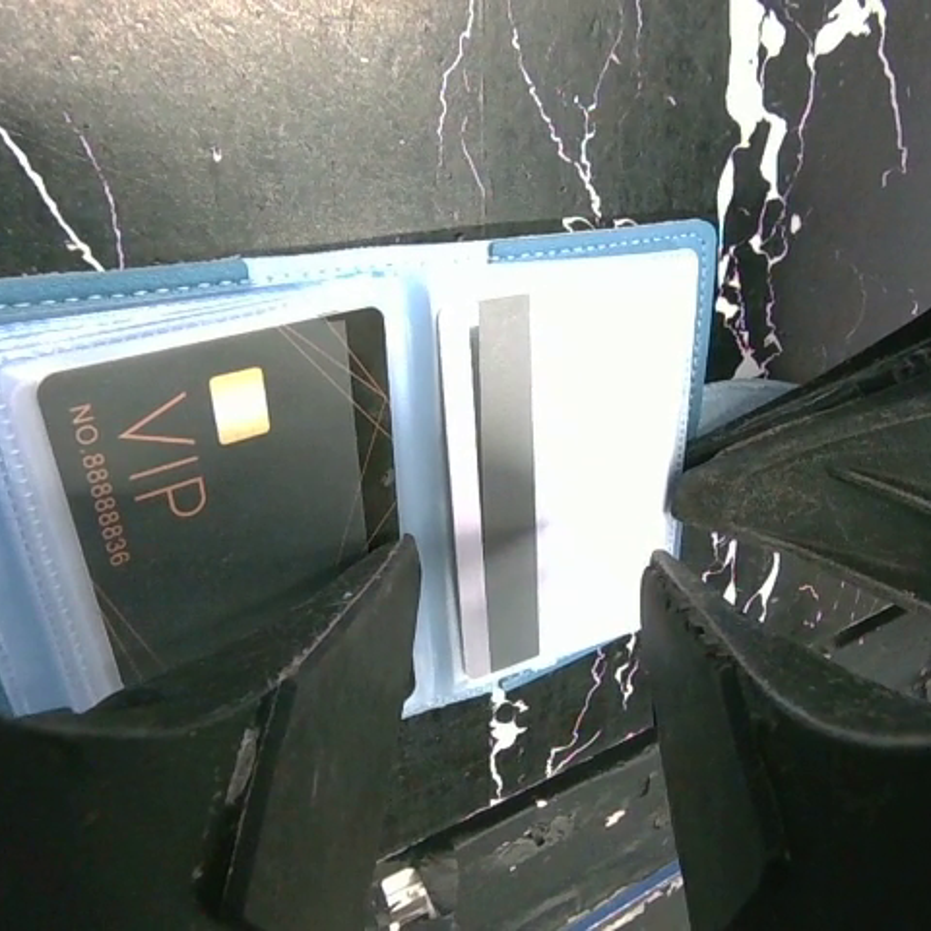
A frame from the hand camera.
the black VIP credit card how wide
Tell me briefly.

The black VIP credit card is roughly 5.1 cm across.

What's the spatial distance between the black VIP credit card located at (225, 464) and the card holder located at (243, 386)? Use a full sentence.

The direct distance between the black VIP credit card located at (225, 464) and the card holder located at (243, 386) works out to 1.3 cm.

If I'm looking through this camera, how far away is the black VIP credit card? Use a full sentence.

The black VIP credit card sits 12.1 cm from the camera.

